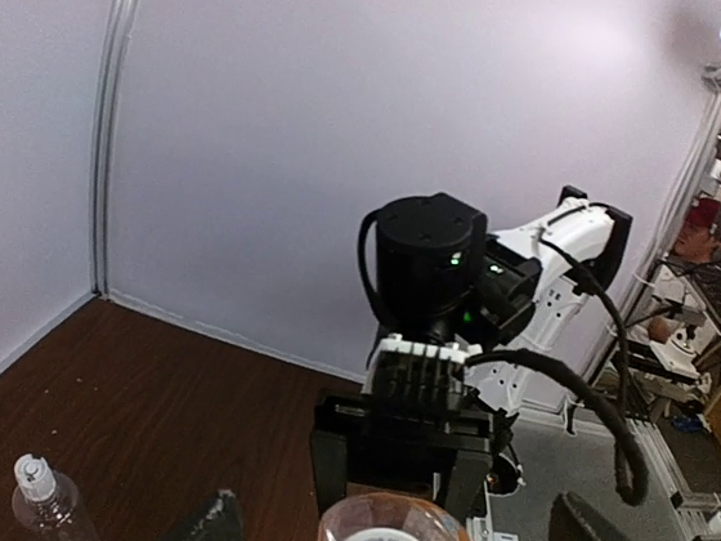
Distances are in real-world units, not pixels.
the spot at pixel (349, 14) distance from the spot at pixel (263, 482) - 68.6 cm.
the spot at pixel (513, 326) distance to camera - 30.3 cm.
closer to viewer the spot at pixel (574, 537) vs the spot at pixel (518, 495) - The spot at pixel (574, 537).
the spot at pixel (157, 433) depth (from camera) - 53.8 cm.
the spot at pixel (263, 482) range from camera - 51.9 cm.
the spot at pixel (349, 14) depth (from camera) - 59.1 cm.
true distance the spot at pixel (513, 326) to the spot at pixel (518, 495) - 44.0 cm.
